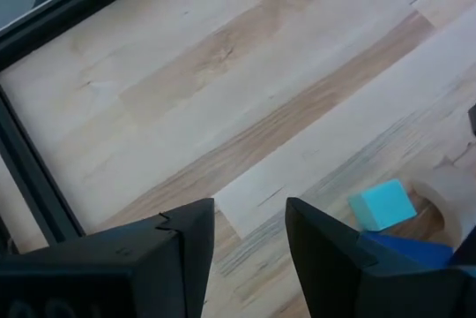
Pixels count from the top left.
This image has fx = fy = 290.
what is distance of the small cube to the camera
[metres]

0.208

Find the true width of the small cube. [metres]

0.039

